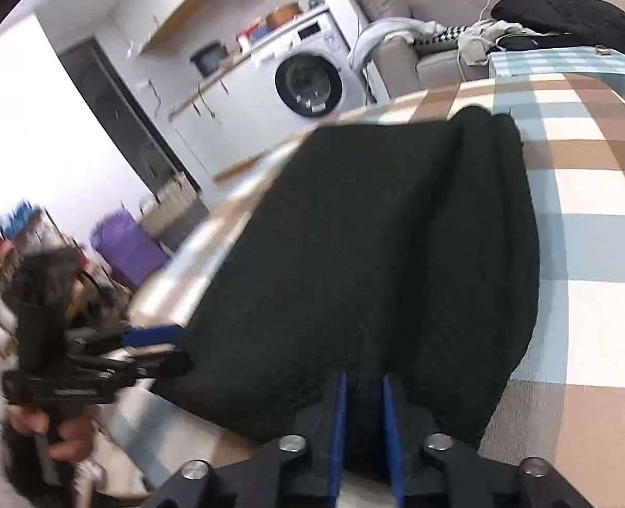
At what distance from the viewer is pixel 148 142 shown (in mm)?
2683

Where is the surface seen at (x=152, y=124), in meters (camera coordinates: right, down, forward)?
(-1.527, -1.254, 2.553)

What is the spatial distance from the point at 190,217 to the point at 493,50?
1662 mm

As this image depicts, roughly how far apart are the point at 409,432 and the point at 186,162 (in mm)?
3193

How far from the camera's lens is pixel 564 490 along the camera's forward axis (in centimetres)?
3.8

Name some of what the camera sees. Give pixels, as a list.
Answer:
- garment (374, 268)

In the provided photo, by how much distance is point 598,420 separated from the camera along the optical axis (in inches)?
3.12

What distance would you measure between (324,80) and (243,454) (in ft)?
6.99

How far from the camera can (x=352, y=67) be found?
1.57 meters

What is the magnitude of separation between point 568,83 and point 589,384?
47.8 cm

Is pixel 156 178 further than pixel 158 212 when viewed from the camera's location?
Yes

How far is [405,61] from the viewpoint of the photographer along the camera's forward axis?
1.43 metres

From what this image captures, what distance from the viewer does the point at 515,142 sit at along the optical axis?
22.1 centimetres

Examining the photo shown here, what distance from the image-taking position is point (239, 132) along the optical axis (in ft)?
8.18

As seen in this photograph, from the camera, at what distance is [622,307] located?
10.3 centimetres

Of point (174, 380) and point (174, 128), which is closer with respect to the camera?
point (174, 380)

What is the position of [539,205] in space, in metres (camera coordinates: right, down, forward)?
(0.162, -0.042, 0.188)

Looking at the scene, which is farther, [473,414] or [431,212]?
[431,212]
